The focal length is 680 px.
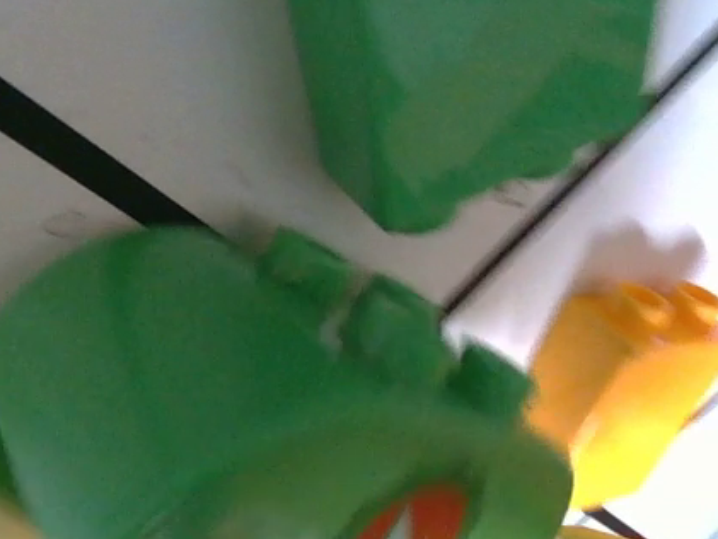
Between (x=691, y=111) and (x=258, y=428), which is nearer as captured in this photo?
(x=258, y=428)

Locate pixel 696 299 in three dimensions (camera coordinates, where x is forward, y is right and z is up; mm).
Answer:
(115, 57, -5)

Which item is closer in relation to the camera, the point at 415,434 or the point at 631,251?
the point at 415,434

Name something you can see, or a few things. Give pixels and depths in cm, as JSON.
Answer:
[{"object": "green brick", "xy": [473, 52], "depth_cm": 5.9}, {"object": "small yellow brick", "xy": [626, 367], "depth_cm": 10.3}]

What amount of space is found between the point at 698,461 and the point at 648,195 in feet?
0.364

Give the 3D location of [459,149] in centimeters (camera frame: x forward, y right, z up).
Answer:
(6.4, 0.9, 1.1)

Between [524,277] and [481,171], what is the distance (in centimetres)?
4.0

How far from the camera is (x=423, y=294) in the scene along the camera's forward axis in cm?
9.5

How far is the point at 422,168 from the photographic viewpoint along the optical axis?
63 millimetres

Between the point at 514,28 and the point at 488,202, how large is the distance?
34 millimetres

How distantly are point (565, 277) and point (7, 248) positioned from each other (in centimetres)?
8.0

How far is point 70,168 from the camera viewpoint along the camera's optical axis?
0.205 ft

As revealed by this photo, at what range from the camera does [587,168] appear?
0.318 ft

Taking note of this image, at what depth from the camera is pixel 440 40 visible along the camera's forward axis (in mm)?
57

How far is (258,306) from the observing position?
0.202 feet

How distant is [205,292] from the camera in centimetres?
6.2

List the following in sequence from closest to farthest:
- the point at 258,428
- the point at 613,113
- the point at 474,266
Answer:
the point at 258,428 < the point at 613,113 < the point at 474,266

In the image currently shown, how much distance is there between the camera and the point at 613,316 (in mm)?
107
